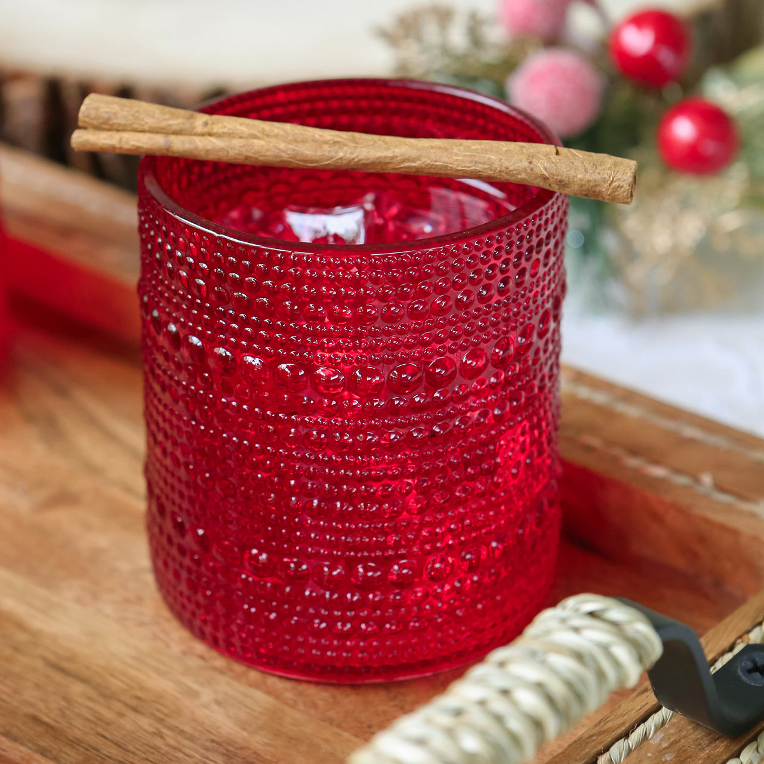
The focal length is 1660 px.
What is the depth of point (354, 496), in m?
0.306
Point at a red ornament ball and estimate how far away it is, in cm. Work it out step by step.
Position in the image: (651, 48)
Opposite edges: (610, 46), (690, 48)
Size in the image = √((690 − 610)² + (48 − 46)²) = 80 px
Actual size ≈ 2.4 cm
Distance = focal length × actual size / size in the image = 1660 × 2.4 / 80 = 49.8 cm
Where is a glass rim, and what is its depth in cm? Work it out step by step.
Position in the image: (362, 248)
Opposite edges: (157, 202), (560, 144)
Size in the image = √((560 − 157)² + (202 − 144)²) = 407 px
Actual size ≈ 7.3 cm
Distance = focal length × actual size / size in the image = 1660 × 7.3 / 407 = 29.8 cm
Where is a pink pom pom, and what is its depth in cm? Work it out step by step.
Position in the image: (558, 90)
Opposite edges: (515, 70), (599, 109)
Size in the image = √((599 − 515)² + (109 − 70)²) = 93 px
Actual size ≈ 2.7 cm
Distance = focal length × actual size / size in the image = 1660 × 2.7 / 93 = 48.2 cm
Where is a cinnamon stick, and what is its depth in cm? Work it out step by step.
Position in the image: (343, 147)
Opposite edges: (79, 125), (633, 178)
Size in the image = √((633 − 79)² + (178 − 125)²) = 557 px
Actual size ≈ 10.2 cm
Distance = focal length × actual size / size in the image = 1660 × 10.2 / 557 = 30.4 cm
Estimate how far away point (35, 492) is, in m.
0.394
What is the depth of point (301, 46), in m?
0.616
